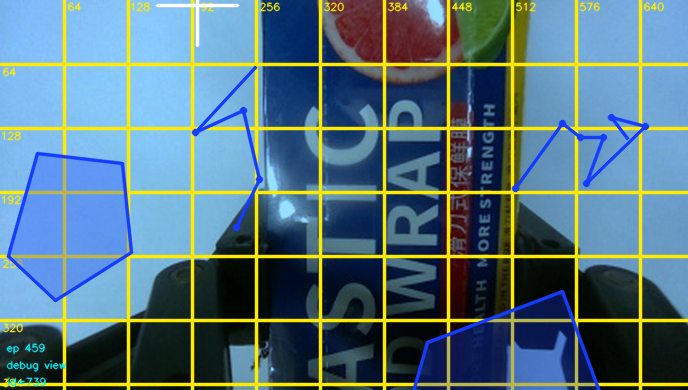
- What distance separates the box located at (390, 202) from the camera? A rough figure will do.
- 0.06 m.
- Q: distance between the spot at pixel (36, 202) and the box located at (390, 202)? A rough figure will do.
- 0.19 m.
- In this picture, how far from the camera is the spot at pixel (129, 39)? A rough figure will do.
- 0.16 m.
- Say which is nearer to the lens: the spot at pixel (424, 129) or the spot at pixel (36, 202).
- The spot at pixel (424, 129).
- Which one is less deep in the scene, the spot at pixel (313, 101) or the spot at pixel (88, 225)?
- The spot at pixel (313, 101).
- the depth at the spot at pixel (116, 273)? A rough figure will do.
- 0.17 m.
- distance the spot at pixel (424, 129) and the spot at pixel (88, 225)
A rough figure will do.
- 0.18 m.
